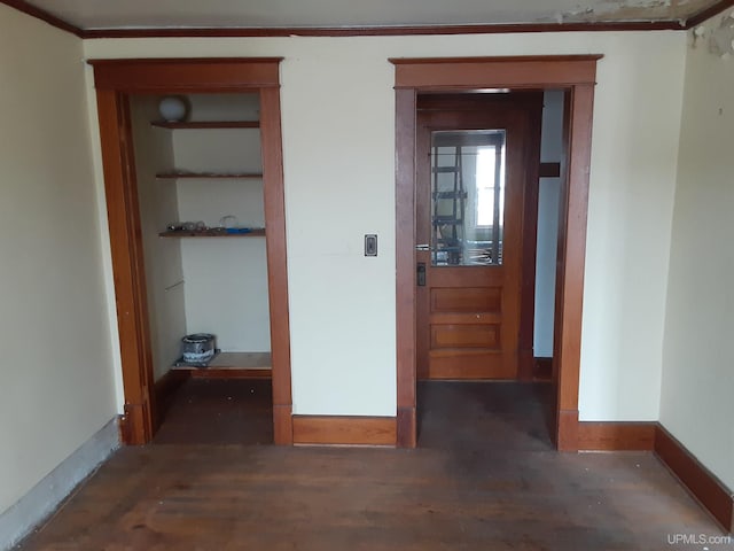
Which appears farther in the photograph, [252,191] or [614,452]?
[252,191]

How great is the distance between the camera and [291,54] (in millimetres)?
2627

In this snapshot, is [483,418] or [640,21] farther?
[483,418]

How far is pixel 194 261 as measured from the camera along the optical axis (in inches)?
155

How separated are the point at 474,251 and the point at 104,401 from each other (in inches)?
97.1

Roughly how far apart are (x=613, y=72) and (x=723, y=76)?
0.47m

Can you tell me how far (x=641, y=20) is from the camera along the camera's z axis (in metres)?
2.48

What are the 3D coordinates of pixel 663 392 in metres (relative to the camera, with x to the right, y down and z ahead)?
(1.52, 0.60, 2.74)

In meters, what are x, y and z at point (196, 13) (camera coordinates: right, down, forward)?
(-0.76, -1.17, 2.39)

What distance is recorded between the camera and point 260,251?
391 cm

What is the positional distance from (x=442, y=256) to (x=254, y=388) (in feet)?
5.27

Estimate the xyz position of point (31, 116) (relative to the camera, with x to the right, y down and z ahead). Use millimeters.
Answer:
(-1427, -676, 2277)

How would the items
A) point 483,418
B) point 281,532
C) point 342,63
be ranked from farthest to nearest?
point 483,418
point 342,63
point 281,532

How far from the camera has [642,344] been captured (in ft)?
9.02

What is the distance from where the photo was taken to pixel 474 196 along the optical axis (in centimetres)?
367

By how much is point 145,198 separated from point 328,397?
170 centimetres

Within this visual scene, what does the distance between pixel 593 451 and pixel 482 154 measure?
197 centimetres

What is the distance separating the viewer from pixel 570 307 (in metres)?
2.74

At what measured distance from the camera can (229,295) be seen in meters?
3.96

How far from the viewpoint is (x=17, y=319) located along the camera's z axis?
86.1 inches

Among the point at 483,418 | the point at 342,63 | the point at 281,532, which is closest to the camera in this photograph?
the point at 281,532

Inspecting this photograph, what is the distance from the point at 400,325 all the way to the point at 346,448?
0.74m

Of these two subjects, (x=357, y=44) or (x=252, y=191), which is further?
(x=252, y=191)
